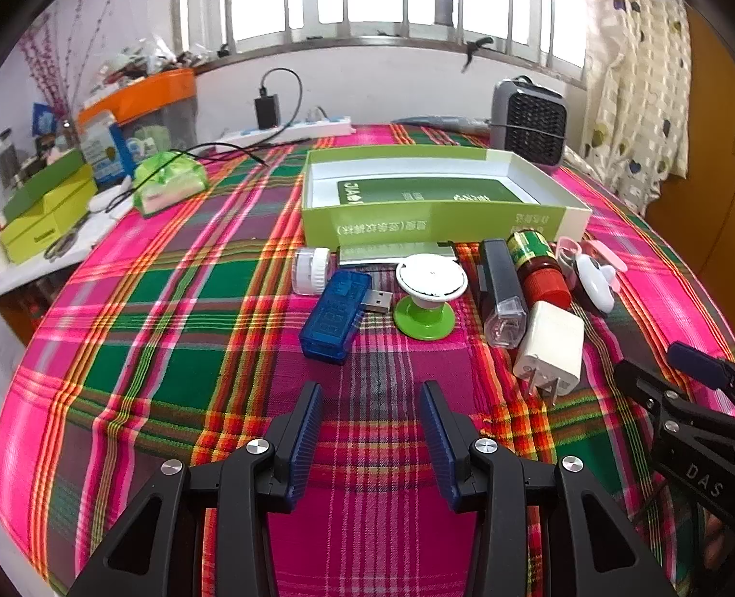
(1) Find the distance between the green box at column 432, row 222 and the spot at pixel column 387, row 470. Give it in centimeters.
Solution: Best guess: 15.3 centimeters.
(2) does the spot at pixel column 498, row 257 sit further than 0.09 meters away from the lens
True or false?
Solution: true
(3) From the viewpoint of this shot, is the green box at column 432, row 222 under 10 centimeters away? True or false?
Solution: false
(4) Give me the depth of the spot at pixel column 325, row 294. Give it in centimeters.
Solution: Somewhere near 15.1 centimeters.
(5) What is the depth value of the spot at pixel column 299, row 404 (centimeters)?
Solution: The depth is 9.8 centimeters.
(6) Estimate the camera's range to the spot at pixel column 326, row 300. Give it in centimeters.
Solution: About 14.8 centimeters.
